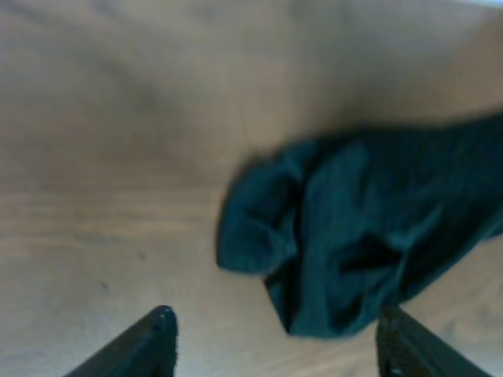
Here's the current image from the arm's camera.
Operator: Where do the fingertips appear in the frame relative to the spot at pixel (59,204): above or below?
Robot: Below.
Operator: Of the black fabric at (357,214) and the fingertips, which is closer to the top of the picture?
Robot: The black fabric at (357,214).
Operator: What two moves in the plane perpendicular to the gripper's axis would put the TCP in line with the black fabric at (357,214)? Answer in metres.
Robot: 0.092 metres right / 0.107 metres down.
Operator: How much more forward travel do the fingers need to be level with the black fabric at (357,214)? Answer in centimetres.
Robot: Approximately 25.4 centimetres.
